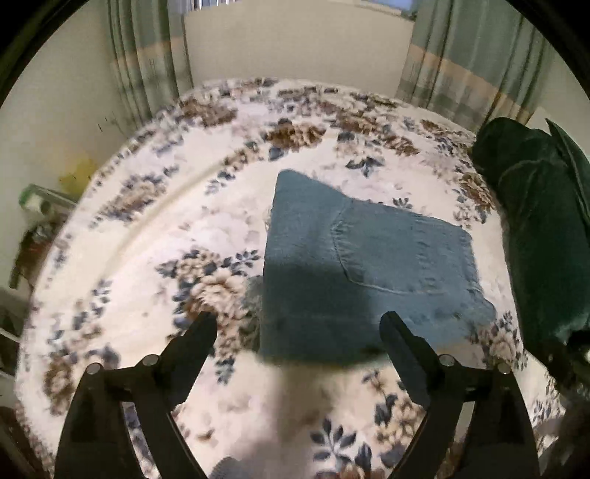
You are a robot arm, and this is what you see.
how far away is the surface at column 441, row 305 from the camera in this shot 24.2 centimeters
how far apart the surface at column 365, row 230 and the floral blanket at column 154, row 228 38.8 centimeters
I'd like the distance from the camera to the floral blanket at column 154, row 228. 38.6 centimeters
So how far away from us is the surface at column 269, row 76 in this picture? 103.1 centimeters
